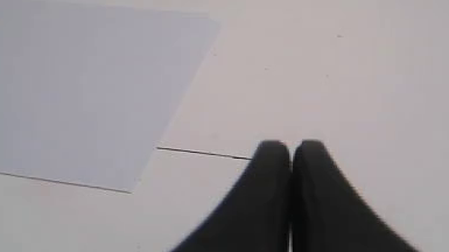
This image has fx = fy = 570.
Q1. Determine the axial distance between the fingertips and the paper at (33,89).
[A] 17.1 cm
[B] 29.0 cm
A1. B

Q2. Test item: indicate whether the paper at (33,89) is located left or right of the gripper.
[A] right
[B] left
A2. B

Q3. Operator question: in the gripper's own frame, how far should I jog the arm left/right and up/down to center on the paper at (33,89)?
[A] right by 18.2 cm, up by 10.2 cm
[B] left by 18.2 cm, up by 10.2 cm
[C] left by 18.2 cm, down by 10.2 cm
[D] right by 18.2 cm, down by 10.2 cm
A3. C

